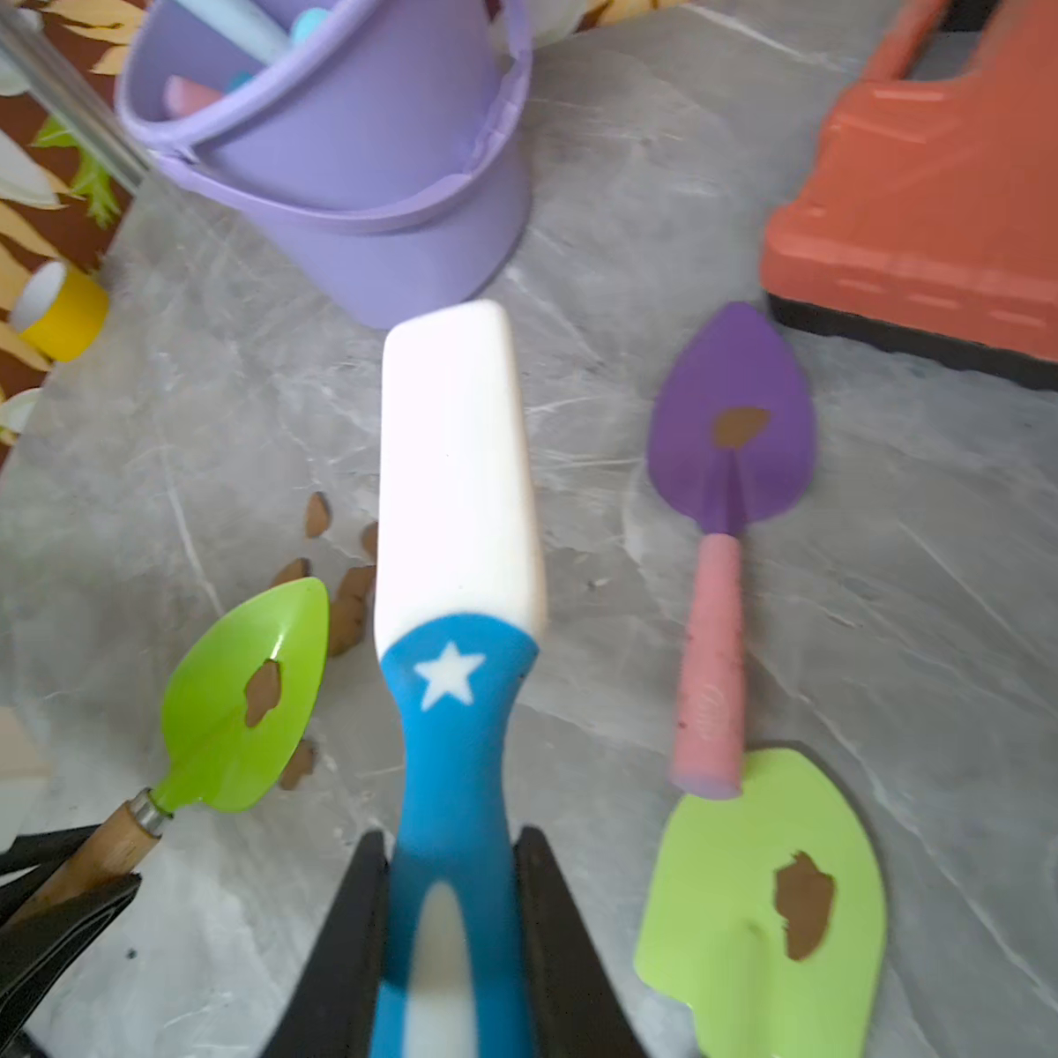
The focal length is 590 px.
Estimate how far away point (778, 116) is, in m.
0.345
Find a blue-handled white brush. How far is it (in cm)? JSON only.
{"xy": [460, 592], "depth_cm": 11.2}
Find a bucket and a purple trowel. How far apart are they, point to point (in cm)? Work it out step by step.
Bucket: at (361, 152), depth ~ 28.8 cm
Purple trowel: at (731, 446), depth ~ 28.5 cm
Gap across the image ~ 22.2 cm
Depth gap = 28.8 - 28.5 = 0.3 cm
Total distance = sqrt(gap across the image**2 + depth gap**2) = sqrt(22.2**2 + 0.3**2) = 22.2 cm
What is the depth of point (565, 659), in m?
0.288
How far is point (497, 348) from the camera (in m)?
0.142
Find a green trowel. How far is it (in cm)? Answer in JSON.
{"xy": [766, 901], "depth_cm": 22.1}
